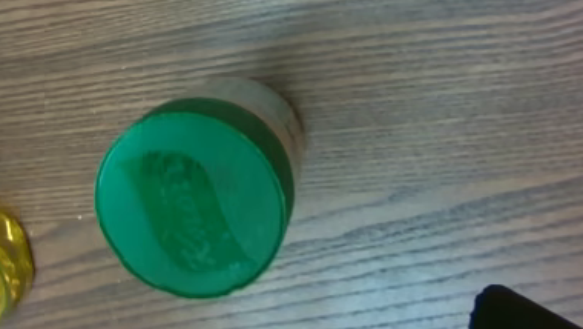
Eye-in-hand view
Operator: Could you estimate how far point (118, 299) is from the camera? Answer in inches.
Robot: Point (118, 299) sits about 10.8in away.
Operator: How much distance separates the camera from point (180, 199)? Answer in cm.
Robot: Roughly 16.0cm from the viewpoint.
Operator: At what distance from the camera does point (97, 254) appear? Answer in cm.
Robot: Point (97, 254) sits about 26.6cm away.
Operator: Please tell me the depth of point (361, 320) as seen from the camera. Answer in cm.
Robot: Looks like 26.2cm.
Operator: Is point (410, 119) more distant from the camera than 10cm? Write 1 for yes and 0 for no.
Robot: 1
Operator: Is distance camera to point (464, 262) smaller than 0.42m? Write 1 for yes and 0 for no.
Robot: 1
